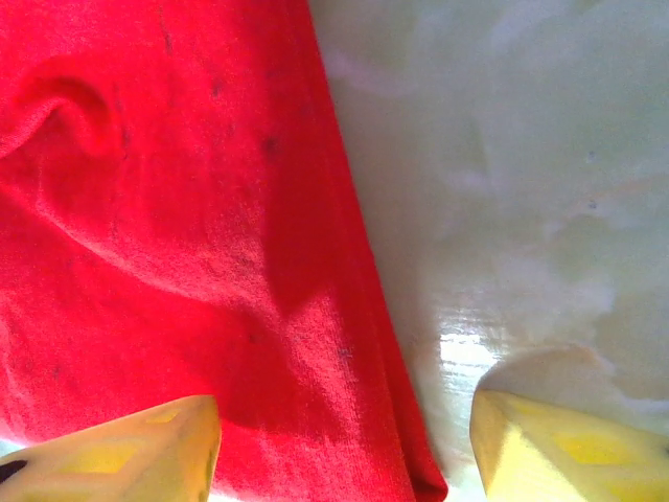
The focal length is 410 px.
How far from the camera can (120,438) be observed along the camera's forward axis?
0.07 m

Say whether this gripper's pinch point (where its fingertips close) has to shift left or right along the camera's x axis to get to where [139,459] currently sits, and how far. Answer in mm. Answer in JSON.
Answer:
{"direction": "left", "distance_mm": 34}

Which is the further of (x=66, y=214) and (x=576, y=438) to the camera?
(x=66, y=214)

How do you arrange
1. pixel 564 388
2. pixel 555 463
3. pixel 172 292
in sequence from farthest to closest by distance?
1. pixel 172 292
2. pixel 564 388
3. pixel 555 463

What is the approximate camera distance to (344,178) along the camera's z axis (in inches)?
3.50

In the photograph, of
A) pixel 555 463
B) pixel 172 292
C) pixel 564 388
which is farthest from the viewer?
pixel 172 292

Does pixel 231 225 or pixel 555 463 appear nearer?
pixel 555 463

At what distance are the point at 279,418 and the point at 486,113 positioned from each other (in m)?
0.09

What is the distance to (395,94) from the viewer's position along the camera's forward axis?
79mm

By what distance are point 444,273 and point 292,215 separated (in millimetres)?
36

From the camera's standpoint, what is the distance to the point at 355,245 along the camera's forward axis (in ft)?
0.30

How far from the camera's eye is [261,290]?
0.10 m

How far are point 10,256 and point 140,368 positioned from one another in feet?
0.22

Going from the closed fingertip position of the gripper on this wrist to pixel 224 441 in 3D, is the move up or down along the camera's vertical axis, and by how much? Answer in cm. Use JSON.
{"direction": "down", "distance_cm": 2.0}

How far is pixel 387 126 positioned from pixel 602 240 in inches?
1.76

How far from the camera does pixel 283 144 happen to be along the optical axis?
90 millimetres

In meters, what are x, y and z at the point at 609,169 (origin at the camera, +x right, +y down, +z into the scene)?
(0.045, -0.014, 0.067)

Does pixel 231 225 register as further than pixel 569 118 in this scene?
Yes

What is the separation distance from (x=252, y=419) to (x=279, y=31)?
97mm

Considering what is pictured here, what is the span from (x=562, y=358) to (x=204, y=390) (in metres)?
0.10

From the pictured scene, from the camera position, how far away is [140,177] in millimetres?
109

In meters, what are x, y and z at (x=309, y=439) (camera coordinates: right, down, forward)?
(-0.007, 0.049, 0.105)

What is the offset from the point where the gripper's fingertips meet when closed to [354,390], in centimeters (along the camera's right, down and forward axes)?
(0.2, -0.3, 0.5)

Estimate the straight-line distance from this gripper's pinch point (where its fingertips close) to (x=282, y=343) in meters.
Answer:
0.02

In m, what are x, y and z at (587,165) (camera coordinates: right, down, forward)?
(0.042, -0.014, 0.068)

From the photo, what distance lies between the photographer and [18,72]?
116 mm

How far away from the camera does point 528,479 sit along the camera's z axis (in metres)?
0.07
